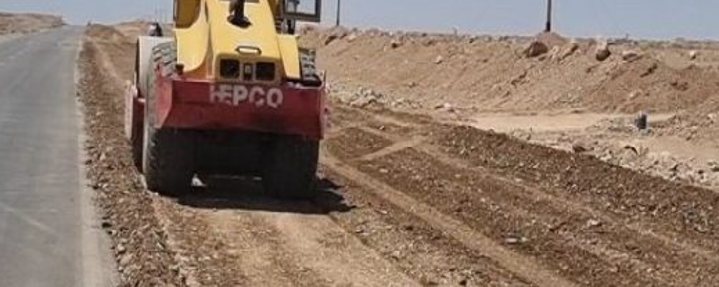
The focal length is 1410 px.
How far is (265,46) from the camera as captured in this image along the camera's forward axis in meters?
15.6

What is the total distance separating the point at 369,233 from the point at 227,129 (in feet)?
8.16

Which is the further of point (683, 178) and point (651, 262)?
point (683, 178)

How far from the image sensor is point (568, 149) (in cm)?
2378

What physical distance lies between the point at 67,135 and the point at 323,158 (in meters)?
4.47

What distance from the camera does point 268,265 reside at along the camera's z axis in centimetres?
1176

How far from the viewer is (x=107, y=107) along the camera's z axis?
30274 mm

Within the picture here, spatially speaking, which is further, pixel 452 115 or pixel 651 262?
pixel 452 115

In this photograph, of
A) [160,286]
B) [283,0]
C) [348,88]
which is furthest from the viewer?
[348,88]

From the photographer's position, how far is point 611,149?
75.5ft

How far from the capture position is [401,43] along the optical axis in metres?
52.1

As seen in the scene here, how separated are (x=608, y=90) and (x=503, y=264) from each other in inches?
790

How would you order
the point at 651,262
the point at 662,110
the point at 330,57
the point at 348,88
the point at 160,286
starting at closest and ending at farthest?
the point at 160,286 < the point at 651,262 < the point at 662,110 < the point at 348,88 < the point at 330,57

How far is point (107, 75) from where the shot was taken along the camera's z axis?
4496 centimetres

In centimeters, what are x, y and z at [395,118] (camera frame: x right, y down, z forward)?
(72, -51, 2870)

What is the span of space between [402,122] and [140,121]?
31.7 ft

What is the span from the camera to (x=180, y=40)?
16.4 m

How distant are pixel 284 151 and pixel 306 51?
134 centimetres

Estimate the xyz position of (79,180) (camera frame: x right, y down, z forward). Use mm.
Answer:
(-3339, 447, 16651)

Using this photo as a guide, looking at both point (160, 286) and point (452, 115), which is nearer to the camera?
point (160, 286)

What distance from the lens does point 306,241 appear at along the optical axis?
13.1m

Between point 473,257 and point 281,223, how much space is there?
2558 mm

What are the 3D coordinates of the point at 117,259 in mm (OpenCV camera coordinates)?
(-1977, 950, 11396)
